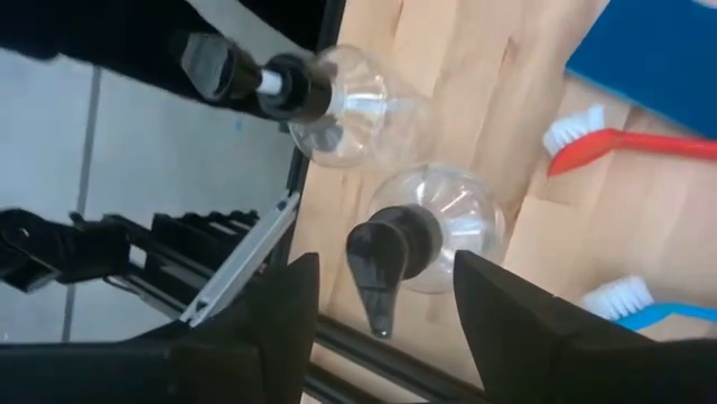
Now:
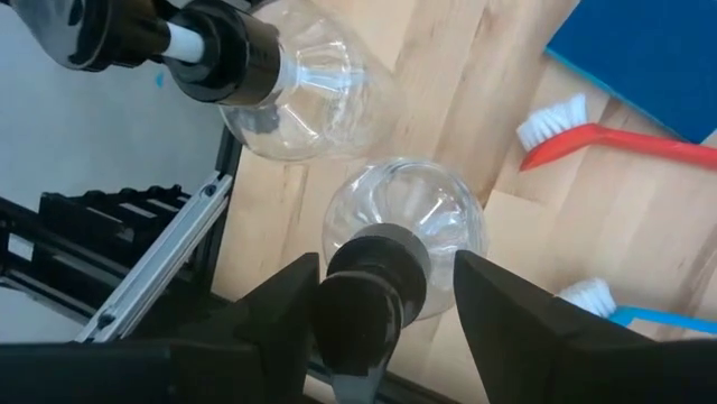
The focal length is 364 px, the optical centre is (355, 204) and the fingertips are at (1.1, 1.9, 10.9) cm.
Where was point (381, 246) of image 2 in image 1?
[403, 210]
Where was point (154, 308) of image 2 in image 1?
[234, 302]
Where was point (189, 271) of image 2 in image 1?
[262, 276]
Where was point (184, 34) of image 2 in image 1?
[270, 77]
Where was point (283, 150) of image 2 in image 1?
[339, 160]
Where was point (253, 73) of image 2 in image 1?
[312, 99]
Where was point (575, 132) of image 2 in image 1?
[593, 137]
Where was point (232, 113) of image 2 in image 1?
[298, 132]
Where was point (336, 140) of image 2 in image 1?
[380, 153]
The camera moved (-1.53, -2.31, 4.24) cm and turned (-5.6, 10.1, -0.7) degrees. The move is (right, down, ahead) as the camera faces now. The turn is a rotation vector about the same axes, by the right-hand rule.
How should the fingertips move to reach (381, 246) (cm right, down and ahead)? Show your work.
In image 1: (403, 210)
Lens distortion: small
With the camera's turn undone = (403, 210) rotated by (5.6, -10.1, 0.7) degrees = (339, 175)
Shift in y = 175 - 246 = -71 px
Pixels from centre = 175 - 204 = -29 px
Depth = (focal length × move down - pixels from centre × move ahead) / shift = (364 × (-2.31) - (-29) × 4.24) / (-71) = (-840.84 - (-122.96)) / (-71) = -717.88 / (-71) = 10.1 cm
Right of the camera = (x - centre x) × depth / focal length = (381 - 355) × 10.1 / 364 = 0.7 cm
Down from the camera = (y - centre y) × depth / focal length = (246 - 204) × 10.1 / 364 = 1.2 cm
From the fingertips = (right, down, depth) - fingertips = (0.7, 1.2, 10.1) - (1.1, 1.9, 10.9) = (-0.4, -0.7, -0.8) cm
Between the fingers? yes
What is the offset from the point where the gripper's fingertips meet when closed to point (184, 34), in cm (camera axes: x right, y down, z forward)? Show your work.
In image 1: (270, 77)
Lens distortion: small, but the parallax is too slight for a reliable depth
Estimated depth ≈ 9.5 cm
Right of the camera = (x - centre x) × depth / focal length = (184 - 355) × 9.5 / 364 = -4.5 cm
Down from the camera = (y - centre y) × depth / focal length = (34 - 204) × 9.5 / 364 = -4.4 cm
From the fingertips = (right, down, depth) - fingertips = (-4.5, -4.4, 9.5) - (1.1, 1.9, 10.9) = (-5.6, -6.3, -1.4) cm
Between the fingers? no
